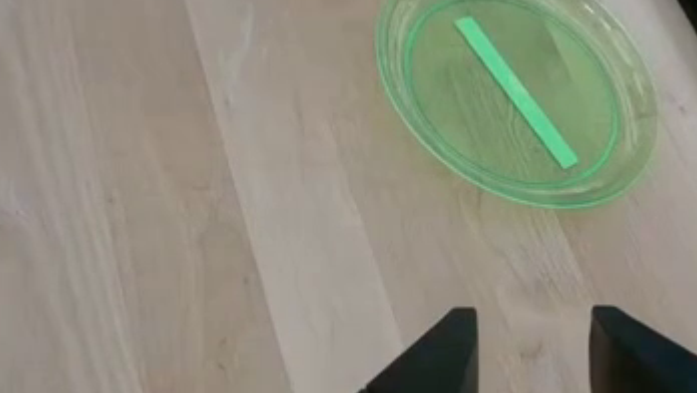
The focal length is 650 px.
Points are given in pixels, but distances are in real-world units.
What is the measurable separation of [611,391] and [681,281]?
248mm

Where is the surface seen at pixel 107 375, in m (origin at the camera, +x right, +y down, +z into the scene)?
(-0.080, 0.061, 0.235)

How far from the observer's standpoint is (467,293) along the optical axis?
0.898ft

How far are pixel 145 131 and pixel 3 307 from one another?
3.26 inches

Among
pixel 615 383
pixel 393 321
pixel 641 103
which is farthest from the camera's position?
pixel 641 103

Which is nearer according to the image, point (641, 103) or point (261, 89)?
point (261, 89)

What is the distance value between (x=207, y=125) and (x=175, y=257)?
0.197ft

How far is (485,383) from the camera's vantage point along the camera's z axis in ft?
0.841

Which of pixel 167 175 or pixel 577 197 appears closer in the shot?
pixel 167 175

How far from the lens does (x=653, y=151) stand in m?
0.332

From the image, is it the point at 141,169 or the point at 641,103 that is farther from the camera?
the point at 641,103

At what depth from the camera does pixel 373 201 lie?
28.5 centimetres

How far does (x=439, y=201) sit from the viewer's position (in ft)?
0.958

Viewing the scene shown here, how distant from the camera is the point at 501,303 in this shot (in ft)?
0.900

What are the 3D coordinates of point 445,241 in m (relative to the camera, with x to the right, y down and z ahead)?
(0.043, 0.020, 0.283)

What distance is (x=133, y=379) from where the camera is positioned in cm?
23.6

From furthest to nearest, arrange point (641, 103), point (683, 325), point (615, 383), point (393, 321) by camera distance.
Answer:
point (641, 103) → point (683, 325) → point (393, 321) → point (615, 383)

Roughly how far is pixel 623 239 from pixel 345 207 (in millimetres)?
139

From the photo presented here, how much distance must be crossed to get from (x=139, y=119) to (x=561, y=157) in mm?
194

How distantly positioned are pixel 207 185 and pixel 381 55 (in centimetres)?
10.9

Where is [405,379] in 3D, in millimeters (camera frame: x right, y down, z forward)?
(7, 22, 76)

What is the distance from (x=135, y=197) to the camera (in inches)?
10.49

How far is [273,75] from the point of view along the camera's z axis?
0.305 meters
